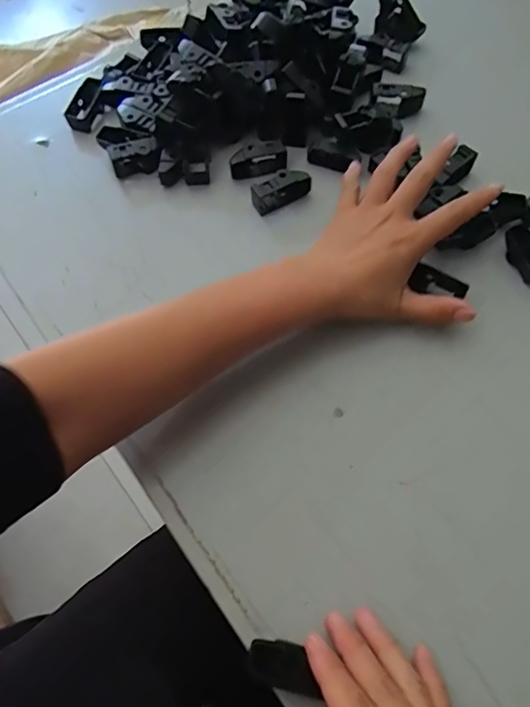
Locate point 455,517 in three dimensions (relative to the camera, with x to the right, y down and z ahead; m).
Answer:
(0.123, 0.106, 0.337)

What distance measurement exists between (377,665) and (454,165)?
0.364 m

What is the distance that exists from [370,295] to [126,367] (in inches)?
6.65

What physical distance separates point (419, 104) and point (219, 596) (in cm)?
43.9

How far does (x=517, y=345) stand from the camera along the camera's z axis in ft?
1.235

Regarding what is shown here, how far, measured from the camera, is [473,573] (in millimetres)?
323

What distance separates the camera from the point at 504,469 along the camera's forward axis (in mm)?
344

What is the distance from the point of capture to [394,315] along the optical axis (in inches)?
14.64

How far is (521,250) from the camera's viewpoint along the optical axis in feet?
1.291

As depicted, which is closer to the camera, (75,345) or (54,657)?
(75,345)

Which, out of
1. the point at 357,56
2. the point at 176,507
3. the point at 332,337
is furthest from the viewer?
the point at 357,56

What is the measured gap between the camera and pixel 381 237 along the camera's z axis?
0.365 metres

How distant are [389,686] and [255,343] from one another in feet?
0.658

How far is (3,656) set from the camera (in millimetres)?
428

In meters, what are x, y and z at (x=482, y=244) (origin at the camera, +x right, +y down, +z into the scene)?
(0.174, -0.087, 0.418)

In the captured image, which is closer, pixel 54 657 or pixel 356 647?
pixel 356 647

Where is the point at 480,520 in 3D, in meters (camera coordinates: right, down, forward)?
(0.138, 0.107, 0.334)

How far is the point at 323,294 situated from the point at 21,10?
6.320 ft

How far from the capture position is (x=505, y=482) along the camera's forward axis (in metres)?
0.341

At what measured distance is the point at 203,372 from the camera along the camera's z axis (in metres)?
0.318

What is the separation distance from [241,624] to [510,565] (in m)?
0.168

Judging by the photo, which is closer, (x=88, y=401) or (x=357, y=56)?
(x=88, y=401)

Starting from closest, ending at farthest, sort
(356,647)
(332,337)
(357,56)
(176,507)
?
(356,647) → (176,507) → (332,337) → (357,56)
